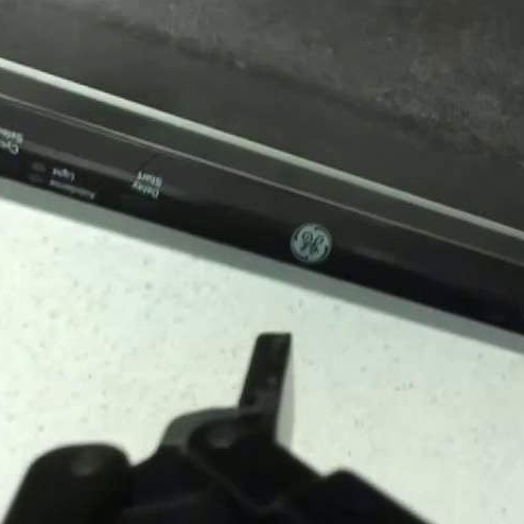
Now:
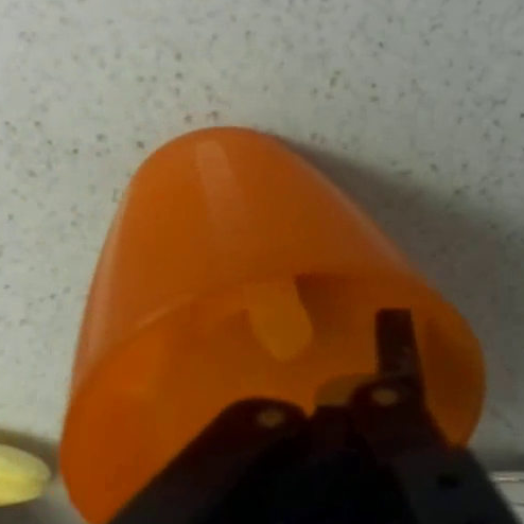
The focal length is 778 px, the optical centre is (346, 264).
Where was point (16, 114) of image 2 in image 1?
out of view
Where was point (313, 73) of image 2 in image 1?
out of view
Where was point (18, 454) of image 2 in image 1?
out of view
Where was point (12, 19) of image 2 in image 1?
out of view
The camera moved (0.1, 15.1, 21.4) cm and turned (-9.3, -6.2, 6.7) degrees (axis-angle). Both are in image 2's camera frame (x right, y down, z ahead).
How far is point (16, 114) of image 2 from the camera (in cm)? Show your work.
Same point in image 1: out of view, so can't triangulate
Depth: about 19.7 cm
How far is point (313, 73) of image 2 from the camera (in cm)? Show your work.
Same point in image 1: out of view, so can't triangulate
Depth: about 19.3 cm
